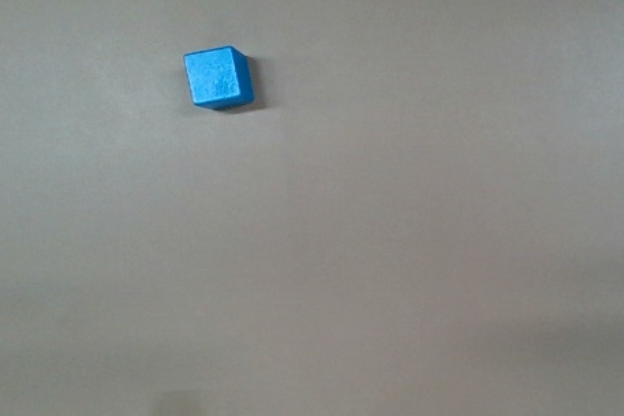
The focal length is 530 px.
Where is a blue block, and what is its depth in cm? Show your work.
Location: (219, 78)
Opposite edges: (189, 84), (251, 73)
Span in pixels = √((251 − 189)² + (84 − 73)²) = 63 px
Physical span ≈ 6.4 cm
Distance = focal length × physical span ÷ span in pixels = 530 × 6.4 ÷ 63 = 53.8 cm
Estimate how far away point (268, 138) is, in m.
0.563
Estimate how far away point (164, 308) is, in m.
0.602
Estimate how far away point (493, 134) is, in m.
0.554
